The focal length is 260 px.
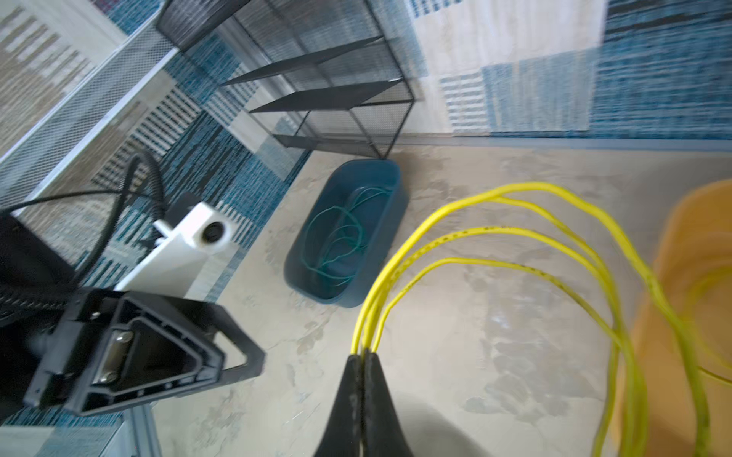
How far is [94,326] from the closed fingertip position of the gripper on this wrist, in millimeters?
179

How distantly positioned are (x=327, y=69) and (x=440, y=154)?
28.6cm

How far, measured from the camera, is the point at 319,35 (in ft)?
1.568

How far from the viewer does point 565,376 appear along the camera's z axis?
0.248 metres

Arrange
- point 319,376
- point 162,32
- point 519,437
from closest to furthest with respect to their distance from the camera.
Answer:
point 519,437, point 319,376, point 162,32

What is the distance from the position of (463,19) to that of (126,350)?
1.519ft

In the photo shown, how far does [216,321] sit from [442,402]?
0.820 feet

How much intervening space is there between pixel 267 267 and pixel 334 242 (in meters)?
0.189

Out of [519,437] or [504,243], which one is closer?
[519,437]

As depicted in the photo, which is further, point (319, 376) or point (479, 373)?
point (319, 376)

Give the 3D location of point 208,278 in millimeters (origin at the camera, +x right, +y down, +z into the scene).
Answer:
(-400, 129, 670)

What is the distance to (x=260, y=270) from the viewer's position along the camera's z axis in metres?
0.586

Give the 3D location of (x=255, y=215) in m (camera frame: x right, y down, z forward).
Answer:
(-0.298, -0.026, 0.721)

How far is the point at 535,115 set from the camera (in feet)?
1.260

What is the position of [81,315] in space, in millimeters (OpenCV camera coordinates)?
(-174, 53, 160)

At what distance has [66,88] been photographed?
1.456ft

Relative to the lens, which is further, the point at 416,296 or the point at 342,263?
the point at 342,263

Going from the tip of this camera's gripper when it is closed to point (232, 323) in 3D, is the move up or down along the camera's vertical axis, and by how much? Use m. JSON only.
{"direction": "down", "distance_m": 0.025}

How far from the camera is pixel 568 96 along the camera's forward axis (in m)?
0.342

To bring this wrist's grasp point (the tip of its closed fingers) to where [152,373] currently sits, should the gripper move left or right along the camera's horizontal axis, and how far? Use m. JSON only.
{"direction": "left", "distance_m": 0.136}

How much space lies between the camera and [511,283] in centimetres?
31.0

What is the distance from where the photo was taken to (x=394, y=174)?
1.455ft

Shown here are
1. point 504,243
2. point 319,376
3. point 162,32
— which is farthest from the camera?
point 162,32

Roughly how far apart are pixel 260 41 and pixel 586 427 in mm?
763

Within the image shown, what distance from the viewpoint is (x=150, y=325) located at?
0.162 m

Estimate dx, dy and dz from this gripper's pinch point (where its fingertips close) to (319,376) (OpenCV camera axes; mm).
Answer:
(-63, 160, 288)

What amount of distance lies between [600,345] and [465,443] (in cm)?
16.0
